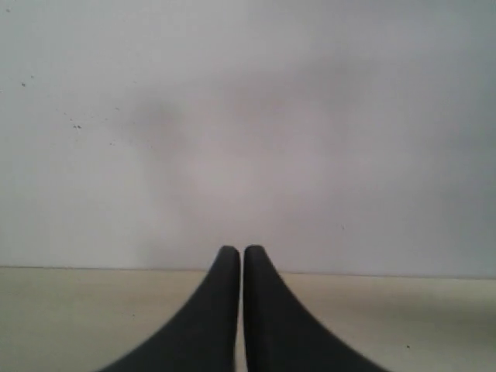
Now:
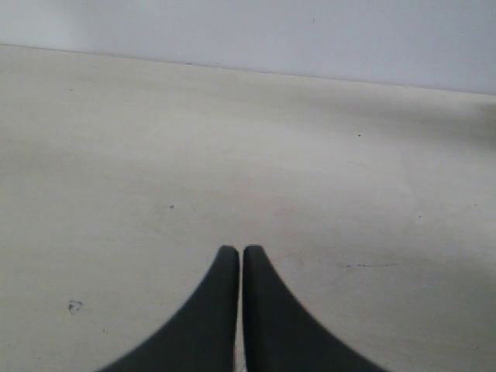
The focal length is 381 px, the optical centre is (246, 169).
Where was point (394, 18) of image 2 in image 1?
[417, 227]
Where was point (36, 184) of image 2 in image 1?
out of view
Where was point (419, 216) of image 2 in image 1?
out of view
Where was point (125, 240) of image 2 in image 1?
out of view
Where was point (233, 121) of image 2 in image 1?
hidden
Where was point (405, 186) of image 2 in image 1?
out of view
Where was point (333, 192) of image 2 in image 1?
out of view
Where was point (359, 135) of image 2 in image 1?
[409, 352]
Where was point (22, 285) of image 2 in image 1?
out of view
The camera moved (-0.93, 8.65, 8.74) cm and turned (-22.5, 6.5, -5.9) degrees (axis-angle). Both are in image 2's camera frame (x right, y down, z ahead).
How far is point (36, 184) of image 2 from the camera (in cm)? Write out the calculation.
Same point in image 1: out of view, so can't triangulate
Depth by eye ≈ 40.2 cm
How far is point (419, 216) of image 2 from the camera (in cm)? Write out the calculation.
Same point in image 1: out of view, so can't triangulate
Depth by eye ≈ 37.9 cm
